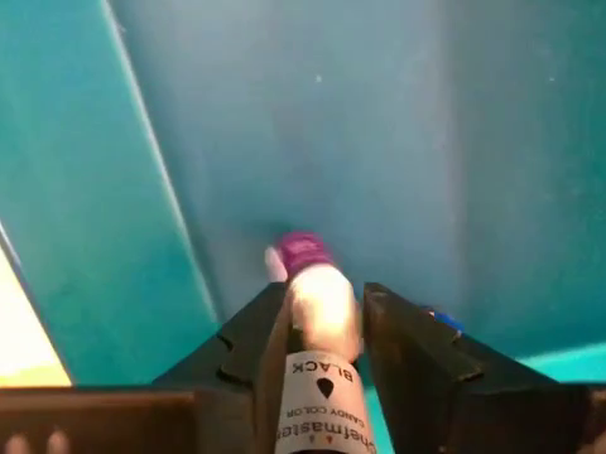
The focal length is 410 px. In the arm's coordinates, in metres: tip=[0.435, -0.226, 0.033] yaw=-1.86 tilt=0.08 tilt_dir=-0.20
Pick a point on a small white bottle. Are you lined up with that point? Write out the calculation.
Small white bottle: at (318, 331)
Going straight down, the gripper lands at: (327, 297)
Error right in the image ≈ -0.003 m
Error up in the image ≈ -0.005 m
Image right, in the arm's axes = (cos(yaw), sin(yaw)) = (cos(-1.86), sin(-1.86)) = (-0.285, -0.958)
Image up, in the arm's axes = (-sin(yaw), cos(yaw)) = (0.958, -0.285)
Move = error right × image right + error up × image up = -0.003 × (-0.285, -0.958) + (-0.005) × (0.958, -0.285) = (-0.004, 0.004) m
Target = tip + move = (0.435, -0.226) + (-0.004, 0.004) = (0.431, -0.222) m
Distance to move = √((-0.004)² + 0.004²) = 0.006 m
Lined up (within 0.02 m)? 0.006 < 0.02, so yes
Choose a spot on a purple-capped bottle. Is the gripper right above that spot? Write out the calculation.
Purple-capped bottle: at (297, 252)
Going straight down, the gripper lands at: (327, 297)
Error right in the image ≈ -0.009 m
Error up in the image ≈ 0.008 m
Image right, in the arm's axes = (cos(yaw), sin(yaw)) = (cos(-1.86), sin(-1.86)) = (-0.285, -0.958)
Image up, in the arm's axes = (-sin(yaw), cos(yaw)) = (0.958, -0.285)
Move = error right × image right + error up × image up = -0.009 × (-0.285, -0.958) + 0.008 × (0.958, -0.285) = (0.010, 0.006) m
Target = tip + move = (0.435, -0.226) + (0.010, 0.006) = (0.445, -0.220) m
Distance to move = √(0.010² + 0.006²) = 0.012 m
Lined up (within 0.02 m)? 0.012 < 0.02, so yes
